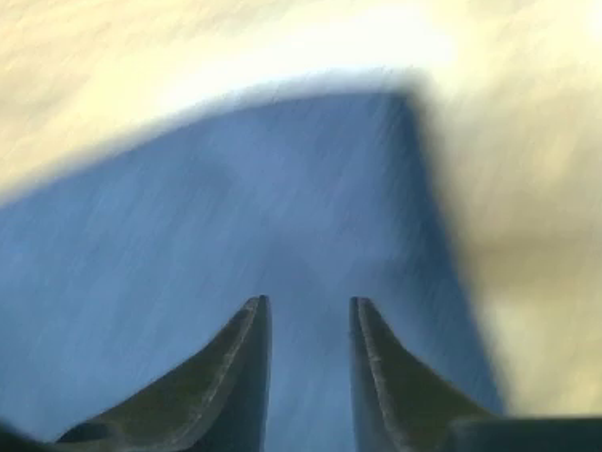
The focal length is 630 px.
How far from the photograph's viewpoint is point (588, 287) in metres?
0.181

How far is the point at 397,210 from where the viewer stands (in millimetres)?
198

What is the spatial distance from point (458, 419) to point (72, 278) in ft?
0.683

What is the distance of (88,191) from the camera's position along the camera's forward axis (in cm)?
24.3

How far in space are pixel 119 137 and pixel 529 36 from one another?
0.145 m

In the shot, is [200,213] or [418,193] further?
[200,213]

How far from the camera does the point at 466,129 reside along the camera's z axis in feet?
0.610

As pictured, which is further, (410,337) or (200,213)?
(200,213)

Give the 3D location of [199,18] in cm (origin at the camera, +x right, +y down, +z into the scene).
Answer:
(-3.4, -6.9, 21.2)

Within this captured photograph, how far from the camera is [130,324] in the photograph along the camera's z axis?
0.814ft

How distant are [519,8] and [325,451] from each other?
0.160 m

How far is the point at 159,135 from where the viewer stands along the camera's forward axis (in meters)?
0.226

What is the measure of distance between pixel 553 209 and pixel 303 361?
0.099m

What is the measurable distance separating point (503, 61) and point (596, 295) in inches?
2.91

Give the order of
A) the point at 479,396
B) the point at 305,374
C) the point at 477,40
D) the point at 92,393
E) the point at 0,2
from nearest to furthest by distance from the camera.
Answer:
the point at 477,40 < the point at 479,396 < the point at 305,374 < the point at 0,2 < the point at 92,393

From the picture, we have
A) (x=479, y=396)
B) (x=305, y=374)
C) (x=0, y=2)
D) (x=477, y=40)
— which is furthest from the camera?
(x=0, y=2)

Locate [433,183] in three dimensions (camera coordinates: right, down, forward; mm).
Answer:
(41, -13, 193)

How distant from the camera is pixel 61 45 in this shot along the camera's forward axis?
0.772 feet

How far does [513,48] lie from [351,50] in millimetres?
48

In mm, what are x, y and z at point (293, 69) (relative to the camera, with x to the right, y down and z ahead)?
(-2, -50, 203)

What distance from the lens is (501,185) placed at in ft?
0.608

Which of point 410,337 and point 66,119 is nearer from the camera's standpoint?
point 410,337

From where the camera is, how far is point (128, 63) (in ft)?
0.740
